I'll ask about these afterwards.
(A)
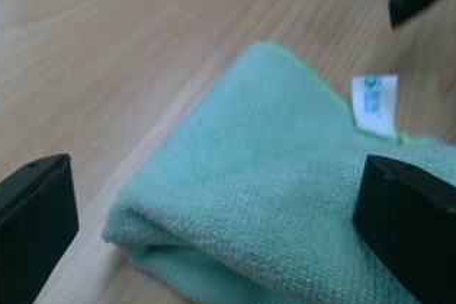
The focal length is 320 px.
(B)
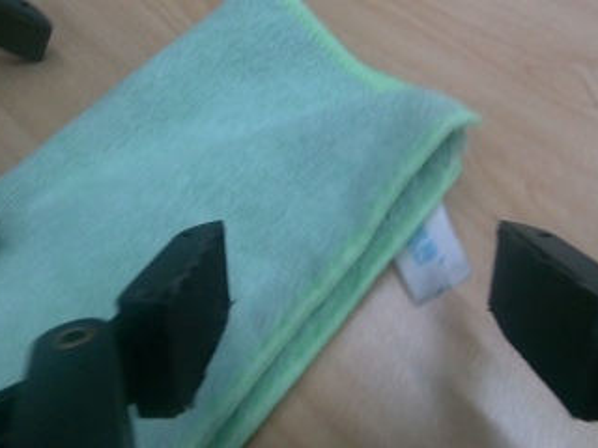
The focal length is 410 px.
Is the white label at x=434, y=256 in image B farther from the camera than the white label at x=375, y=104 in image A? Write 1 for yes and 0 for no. 0
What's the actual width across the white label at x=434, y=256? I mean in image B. 23mm.
